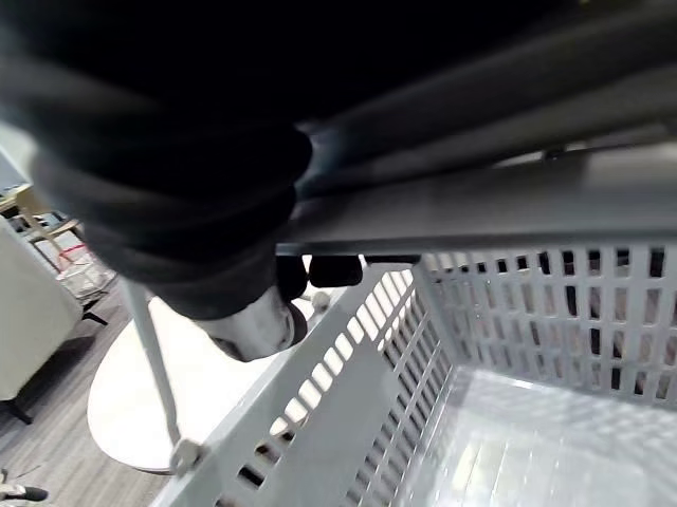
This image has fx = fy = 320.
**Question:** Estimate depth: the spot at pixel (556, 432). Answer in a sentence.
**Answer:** The spot at pixel (556, 432) is at a depth of 9.9 inches.

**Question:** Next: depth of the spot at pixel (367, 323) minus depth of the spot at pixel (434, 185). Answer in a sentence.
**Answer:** With the spot at pixel (434, 185) set to zero depth, the spot at pixel (367, 323) sits at 8.6 inches.

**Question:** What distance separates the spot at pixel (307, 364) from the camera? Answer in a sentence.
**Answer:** The spot at pixel (307, 364) lies at roughly 7.6 inches from the camera.

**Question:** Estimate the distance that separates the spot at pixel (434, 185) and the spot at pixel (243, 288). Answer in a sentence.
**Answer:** The distance from the spot at pixel (434, 185) to the spot at pixel (243, 288) is 1.7 inches.

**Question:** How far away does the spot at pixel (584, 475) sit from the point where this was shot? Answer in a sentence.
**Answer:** The camera sees the spot at pixel (584, 475) at a depth of 8.8 inches.

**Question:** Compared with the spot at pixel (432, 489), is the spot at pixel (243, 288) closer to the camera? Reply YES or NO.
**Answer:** YES

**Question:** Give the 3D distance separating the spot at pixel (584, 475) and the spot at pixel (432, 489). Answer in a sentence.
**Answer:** Taking depth into account, the spot at pixel (584, 475) and the spot at pixel (432, 489) are 4.3 inches apart.

